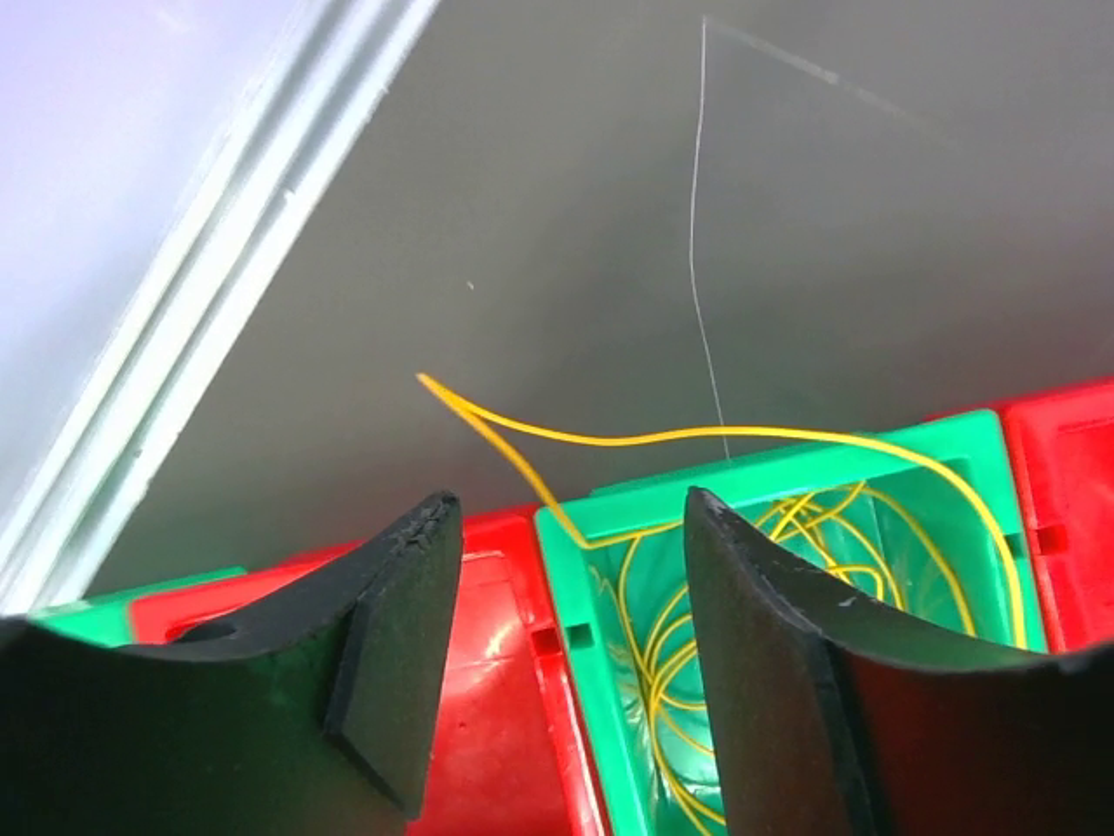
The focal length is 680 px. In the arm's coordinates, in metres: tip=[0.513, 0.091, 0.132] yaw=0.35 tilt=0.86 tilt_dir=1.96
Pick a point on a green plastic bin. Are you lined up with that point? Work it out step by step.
Green plastic bin: at (965, 443)
Going straight down, the gripper lands at: (576, 491)
Gap right in the image ≈ 0.097 m
Gap up in the image ≈ 0.012 m
Image right, in the arm's axes = (cos(yaw), sin(yaw)) = (cos(0.35), sin(0.35)) = (0.939, 0.343)
Image up, in the arm's axes = (-sin(yaw), cos(yaw)) = (-0.343, 0.939)
Move = gap right × image right + gap up × image up = 0.097 × (0.939, 0.343) + 0.012 × (-0.343, 0.939) = (0.087, 0.045) m
New position = tip + move = (0.513, 0.091) + (0.087, 0.045) = (0.600, 0.136) m
Length of the move = √(0.087² + 0.045²) = 0.098 m
Lined up (within 0.02 m)? 0.098 ≥ 0.02, so no
